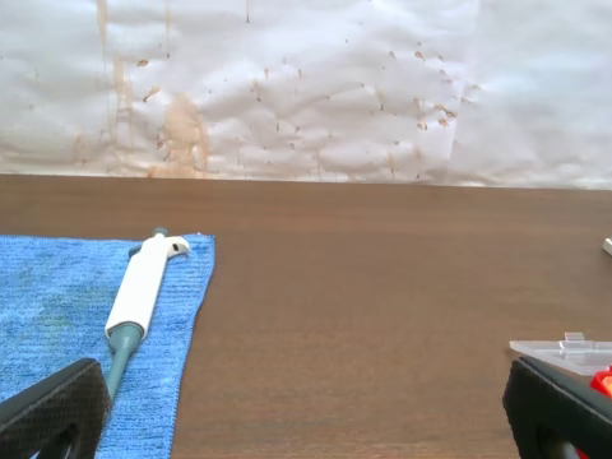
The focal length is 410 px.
nearer item, pixel (296, 282) vs pixel (462, 157): pixel (296, 282)
pixel (64, 140) depth (centimetres): 57
pixel (555, 298) z distance from camera (centimetres): 41
distance from pixel (296, 282) to pixel (462, 157) (centimetres): 37
lens-to-pixel (256, 251) distance (centimetres): 45
distance camera to pixel (56, 284) (centimetres): 37
